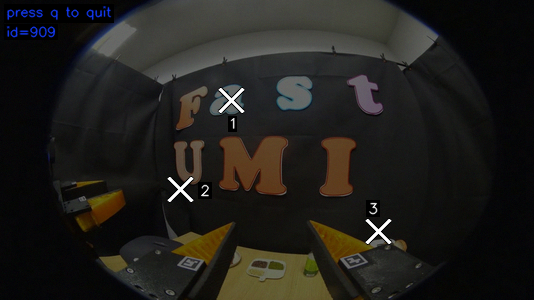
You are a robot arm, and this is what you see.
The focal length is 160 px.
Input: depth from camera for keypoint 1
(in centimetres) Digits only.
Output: 80.3
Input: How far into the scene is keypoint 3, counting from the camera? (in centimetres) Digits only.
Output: 52.2
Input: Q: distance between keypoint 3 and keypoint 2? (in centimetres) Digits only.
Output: 123.2
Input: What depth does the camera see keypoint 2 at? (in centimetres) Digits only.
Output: 85.9
